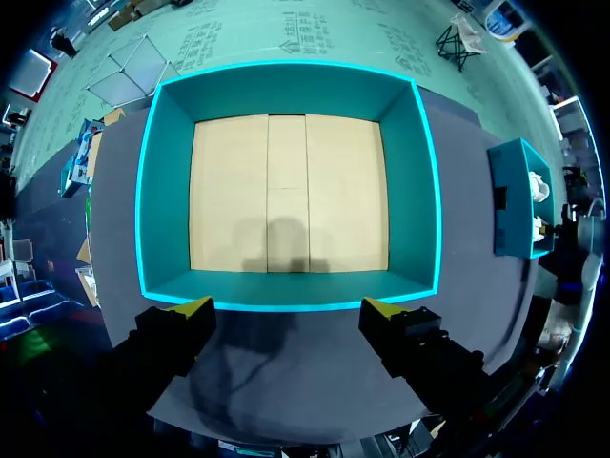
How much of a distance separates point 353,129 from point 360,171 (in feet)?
0.27

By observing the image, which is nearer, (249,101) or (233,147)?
(249,101)

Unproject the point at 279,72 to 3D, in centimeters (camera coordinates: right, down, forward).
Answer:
(-2.2, -20.0, 20.1)

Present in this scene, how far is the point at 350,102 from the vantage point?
10.71 inches

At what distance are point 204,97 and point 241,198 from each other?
17.9cm

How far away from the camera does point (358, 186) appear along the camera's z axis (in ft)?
1.08

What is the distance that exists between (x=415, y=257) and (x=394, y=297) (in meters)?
0.09

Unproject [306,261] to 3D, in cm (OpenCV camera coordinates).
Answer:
(1.5, 5.5, 32.6)

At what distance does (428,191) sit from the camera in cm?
21.2

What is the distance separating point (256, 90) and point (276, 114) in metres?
0.08

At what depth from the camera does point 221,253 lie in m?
0.32

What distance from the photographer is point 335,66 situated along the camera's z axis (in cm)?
18.8

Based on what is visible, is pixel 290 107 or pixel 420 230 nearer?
pixel 420 230

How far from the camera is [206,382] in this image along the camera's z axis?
0.34m

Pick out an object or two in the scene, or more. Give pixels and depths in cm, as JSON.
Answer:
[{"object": "empty shoebox", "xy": [168, 191], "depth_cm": 24.6}]

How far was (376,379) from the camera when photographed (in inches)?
13.68

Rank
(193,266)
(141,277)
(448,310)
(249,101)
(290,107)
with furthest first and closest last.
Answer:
(448,310) → (193,266) → (290,107) → (249,101) → (141,277)

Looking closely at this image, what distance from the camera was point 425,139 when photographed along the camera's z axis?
0.660 ft
